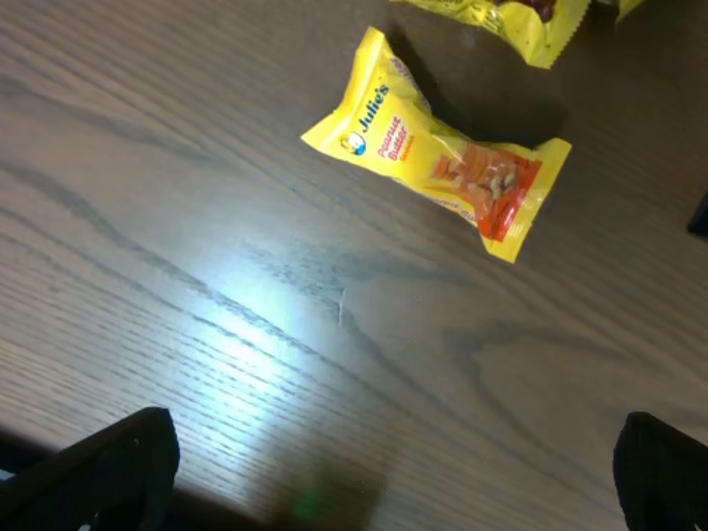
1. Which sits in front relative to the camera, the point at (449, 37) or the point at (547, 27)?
the point at (547, 27)
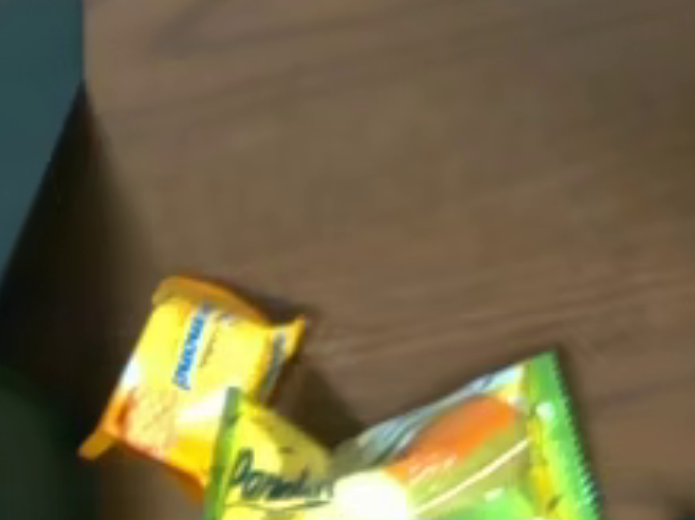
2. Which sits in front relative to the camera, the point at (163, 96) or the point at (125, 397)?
the point at (125, 397)
